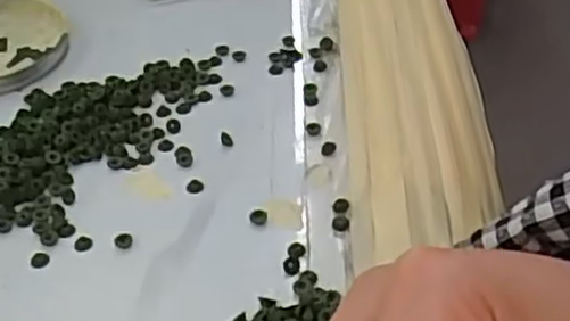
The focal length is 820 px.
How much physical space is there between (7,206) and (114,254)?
5.6 cm

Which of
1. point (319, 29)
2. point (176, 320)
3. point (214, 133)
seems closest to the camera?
point (176, 320)

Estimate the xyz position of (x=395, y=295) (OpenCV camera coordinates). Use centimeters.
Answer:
(2.4, 3.0, 18.2)

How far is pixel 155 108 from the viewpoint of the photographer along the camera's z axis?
0.40m

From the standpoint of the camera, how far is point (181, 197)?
0.35 meters

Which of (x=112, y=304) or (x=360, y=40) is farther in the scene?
(x=360, y=40)

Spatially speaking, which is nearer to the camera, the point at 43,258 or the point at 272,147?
the point at 43,258

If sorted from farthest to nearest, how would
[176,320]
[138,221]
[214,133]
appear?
[214,133]
[138,221]
[176,320]

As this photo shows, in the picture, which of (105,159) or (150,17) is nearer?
(105,159)

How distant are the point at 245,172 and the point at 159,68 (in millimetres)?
86

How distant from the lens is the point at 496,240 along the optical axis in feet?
0.80

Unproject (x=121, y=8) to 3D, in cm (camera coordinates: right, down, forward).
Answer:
(-9.3, -8.6, 46.5)

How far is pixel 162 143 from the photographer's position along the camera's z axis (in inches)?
14.94

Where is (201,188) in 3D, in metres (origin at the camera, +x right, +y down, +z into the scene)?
(-0.036, 0.012, 0.356)

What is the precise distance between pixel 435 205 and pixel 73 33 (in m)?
0.22

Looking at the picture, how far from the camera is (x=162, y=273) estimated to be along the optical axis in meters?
0.32

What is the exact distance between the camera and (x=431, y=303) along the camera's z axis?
0.17 meters

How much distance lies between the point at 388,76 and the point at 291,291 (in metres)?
0.14

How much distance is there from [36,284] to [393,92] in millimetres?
183

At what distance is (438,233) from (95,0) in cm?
24.8

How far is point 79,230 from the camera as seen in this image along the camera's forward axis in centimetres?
34.1

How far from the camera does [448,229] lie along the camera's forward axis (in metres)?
0.33

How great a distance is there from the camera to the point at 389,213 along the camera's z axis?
33.7 cm
